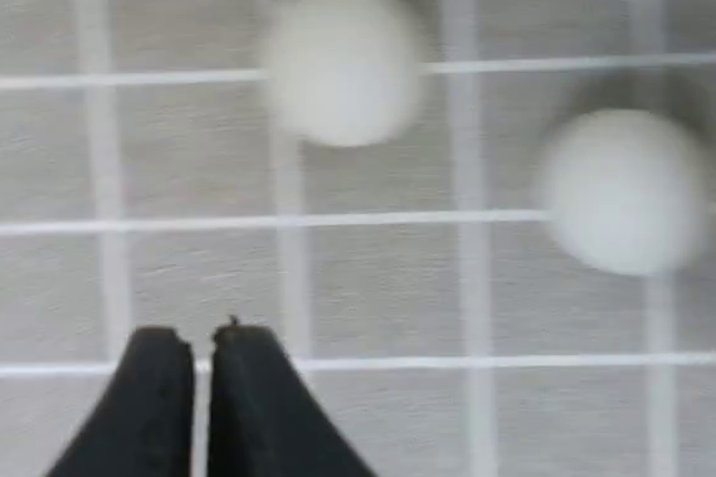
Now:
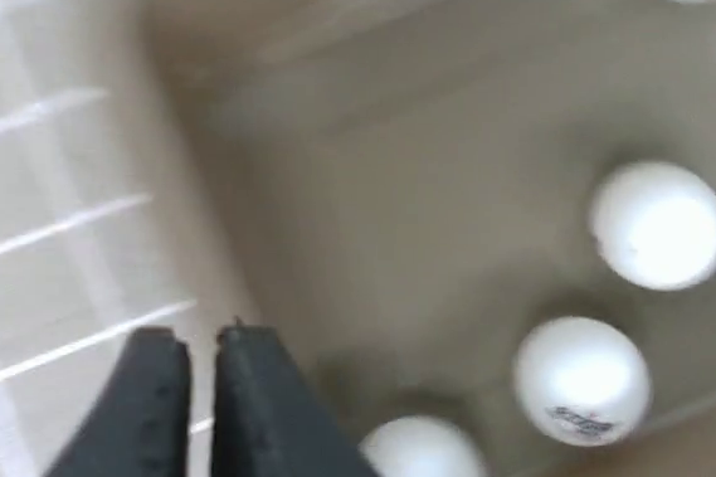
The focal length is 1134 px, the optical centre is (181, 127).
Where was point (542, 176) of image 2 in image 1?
out of view
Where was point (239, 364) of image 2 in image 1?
on the gripper
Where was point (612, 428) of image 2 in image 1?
out of view
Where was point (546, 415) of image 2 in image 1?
out of view
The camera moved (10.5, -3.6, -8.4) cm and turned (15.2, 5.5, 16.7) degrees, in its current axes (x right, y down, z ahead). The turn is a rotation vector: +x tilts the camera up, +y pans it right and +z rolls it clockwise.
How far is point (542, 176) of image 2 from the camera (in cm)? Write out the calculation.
Match in image 1: out of view, so can't triangulate
Estimated depth ≈ 40.3 cm
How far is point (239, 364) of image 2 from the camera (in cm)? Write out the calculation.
Match in image 1: it moves with the camera, so can't triangulate
Estimated depth ≈ 10.4 cm
